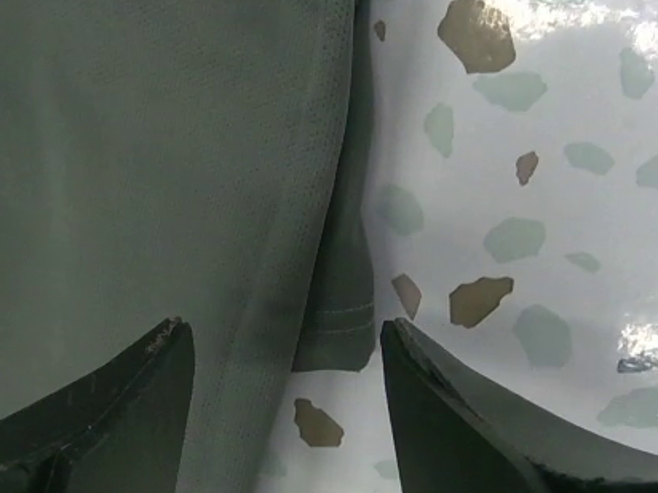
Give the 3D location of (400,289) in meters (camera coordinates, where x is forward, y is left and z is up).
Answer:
(0.185, -0.021, -0.013)

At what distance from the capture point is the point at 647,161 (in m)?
0.157

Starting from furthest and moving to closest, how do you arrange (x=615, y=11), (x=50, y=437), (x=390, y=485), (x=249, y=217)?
(x=390, y=485) > (x=249, y=217) > (x=615, y=11) > (x=50, y=437)

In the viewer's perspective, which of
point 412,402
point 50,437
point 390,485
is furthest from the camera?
point 390,485

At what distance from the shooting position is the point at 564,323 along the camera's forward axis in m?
0.172

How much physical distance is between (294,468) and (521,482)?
0.162 m

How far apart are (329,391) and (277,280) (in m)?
0.048

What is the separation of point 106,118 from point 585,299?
14.3 cm

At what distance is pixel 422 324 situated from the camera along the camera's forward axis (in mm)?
186

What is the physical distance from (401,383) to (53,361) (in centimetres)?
13.9

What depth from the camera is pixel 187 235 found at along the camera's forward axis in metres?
0.180

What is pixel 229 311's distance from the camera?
0.180 meters

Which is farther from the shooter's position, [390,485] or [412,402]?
[390,485]

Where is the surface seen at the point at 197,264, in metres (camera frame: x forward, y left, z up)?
(0.181, 0.038, -0.005)

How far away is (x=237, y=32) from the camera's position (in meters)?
0.163

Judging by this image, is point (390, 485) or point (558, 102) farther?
point (390, 485)

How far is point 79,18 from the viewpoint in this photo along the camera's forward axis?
17.5cm

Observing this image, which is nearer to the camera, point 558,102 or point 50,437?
point 50,437

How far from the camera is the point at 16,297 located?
0.213 metres

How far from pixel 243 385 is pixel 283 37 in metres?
0.099

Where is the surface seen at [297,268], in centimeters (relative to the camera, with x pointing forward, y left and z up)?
(17.4, 0.9, -0.6)

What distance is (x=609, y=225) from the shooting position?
16.3 centimetres
